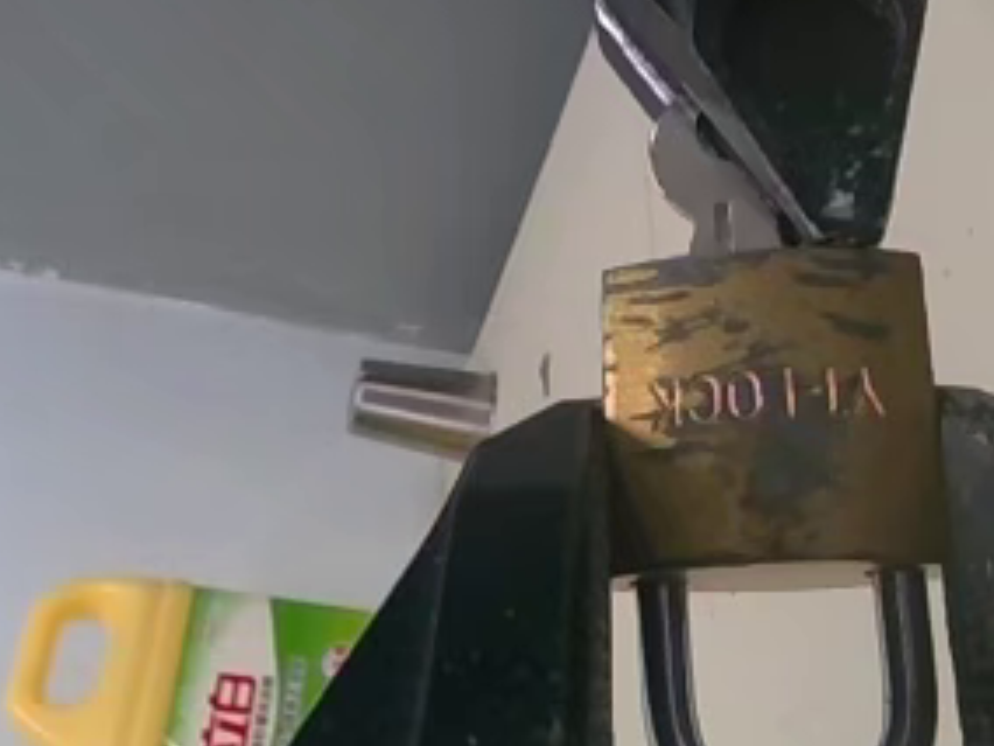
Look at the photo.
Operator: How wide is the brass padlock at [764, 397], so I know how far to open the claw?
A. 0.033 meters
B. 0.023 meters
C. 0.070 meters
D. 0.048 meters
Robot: B
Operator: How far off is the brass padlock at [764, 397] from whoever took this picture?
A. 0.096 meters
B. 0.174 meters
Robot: A
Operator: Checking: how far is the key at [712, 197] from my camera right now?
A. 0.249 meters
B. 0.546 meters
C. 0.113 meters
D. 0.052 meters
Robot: C
